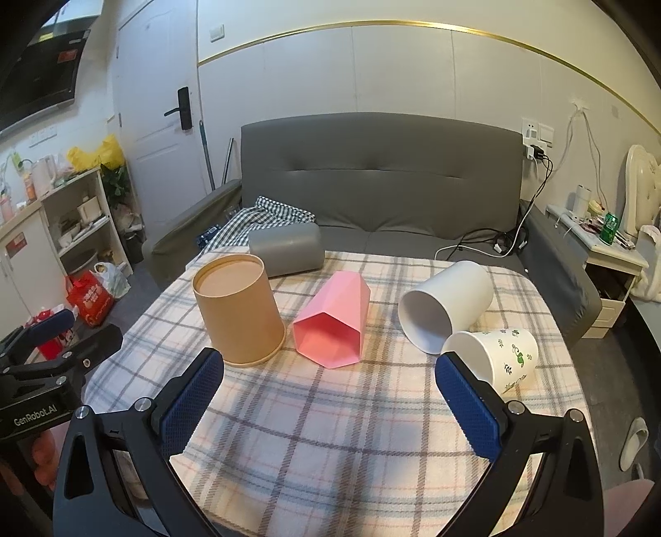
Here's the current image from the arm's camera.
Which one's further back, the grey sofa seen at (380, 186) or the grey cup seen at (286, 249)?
Of the grey sofa seen at (380, 186) and the grey cup seen at (286, 249), the camera is farther from the grey sofa.
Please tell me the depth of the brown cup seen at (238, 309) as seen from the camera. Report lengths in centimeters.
The estimated depth of the brown cup seen at (238, 309) from the camera is 20.8 centimeters.
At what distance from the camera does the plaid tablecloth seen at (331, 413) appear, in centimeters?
The plaid tablecloth seen at (331, 413) lies at roughly 19.6 centimeters from the camera.
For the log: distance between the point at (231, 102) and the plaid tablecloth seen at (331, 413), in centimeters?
Straight-line distance, the point at (231, 102) to the plaid tablecloth seen at (331, 413): 129.1 centimeters.
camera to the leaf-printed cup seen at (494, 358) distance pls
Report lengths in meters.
The leaf-printed cup seen at (494, 358) has a depth from the camera of 0.151 meters.
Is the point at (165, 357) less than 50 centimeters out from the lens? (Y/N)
Y
